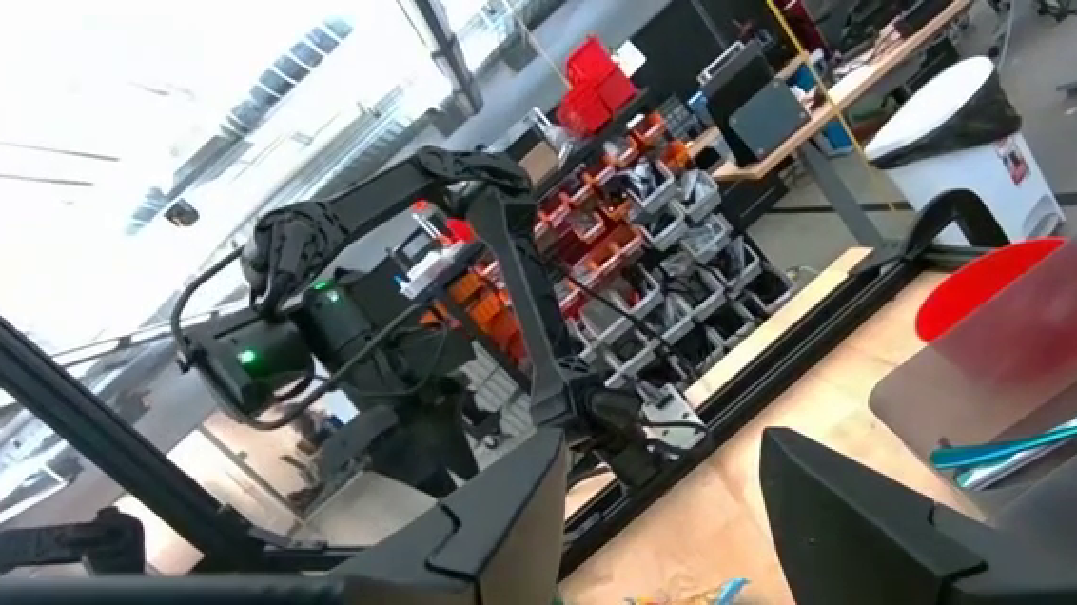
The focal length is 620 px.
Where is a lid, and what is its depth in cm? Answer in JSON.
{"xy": [935, 103], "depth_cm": 193.7}
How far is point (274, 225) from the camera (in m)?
0.478
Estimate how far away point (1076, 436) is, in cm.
34.8
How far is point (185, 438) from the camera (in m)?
4.426
